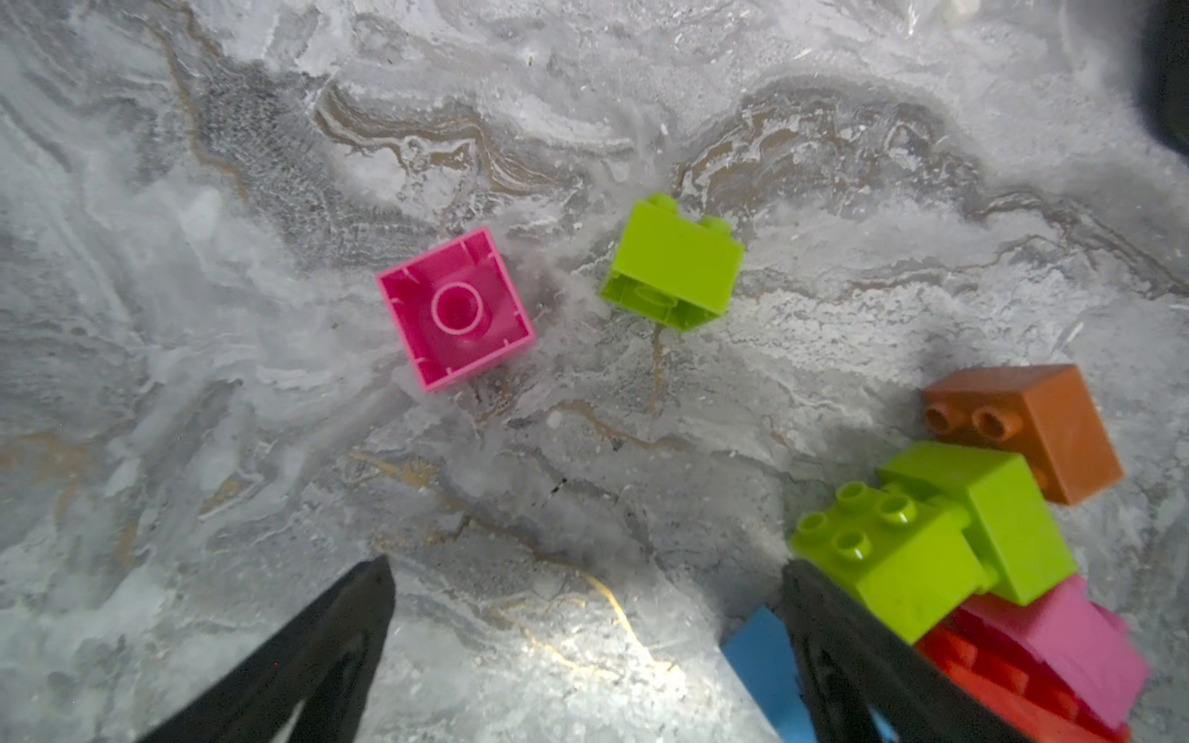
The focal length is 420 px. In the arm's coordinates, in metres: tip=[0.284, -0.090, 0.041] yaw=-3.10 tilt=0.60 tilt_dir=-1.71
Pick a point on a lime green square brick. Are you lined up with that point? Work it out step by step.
Lime green square brick: pixel (675, 269)
Where the gripper would land, going straight down: (573, 539)
Gap right in the image ≈ 0.023 m
Gap up in the image ≈ 0.071 m
Image right, in the arm's axes = (cos(yaw), sin(yaw)) = (cos(-3.10), sin(-3.10)) = (-0.999, -0.042)
Image up, in the arm's axes = (-sin(yaw), cos(yaw)) = (0.042, -0.999)
Move = gap right · image right + gap up · image up = 0.023 · (-0.999, -0.042) + 0.071 · (0.042, -0.999) = (-0.020, -0.072) m
Goal = tip + move = (0.284, -0.090) + (-0.020, -0.072) = (0.264, -0.162) m
Distance to move = √((-0.020)² + (-0.072)²) = 0.075 m
Lined up (within 0.02 m)? 0.075 ≥ 0.02, so no
